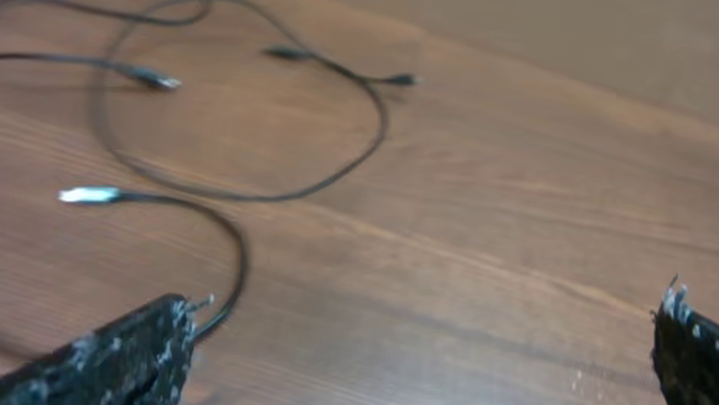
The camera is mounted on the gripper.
Relative to the end effector, the small plug at (84, 194) falls on the left.
Along the gripper's pointing direction, the small plug at (84, 194) lies ahead of the fingertips by 24 centimetres.
